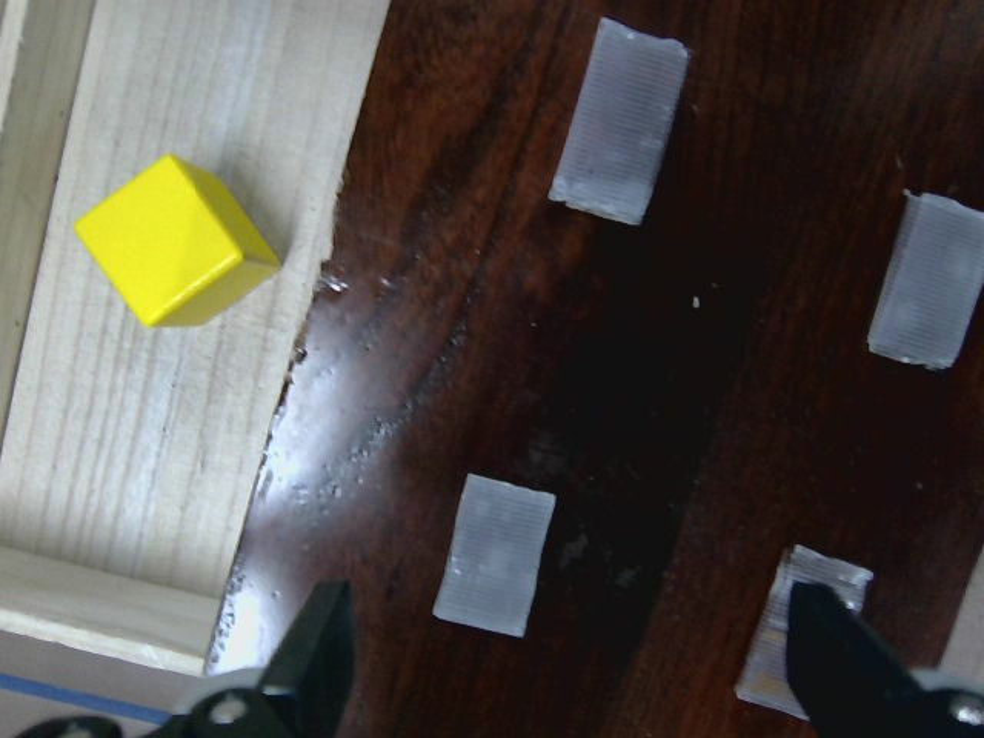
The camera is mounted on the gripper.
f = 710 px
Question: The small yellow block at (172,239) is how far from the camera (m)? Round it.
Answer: 0.27

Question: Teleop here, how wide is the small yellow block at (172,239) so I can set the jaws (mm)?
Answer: 61

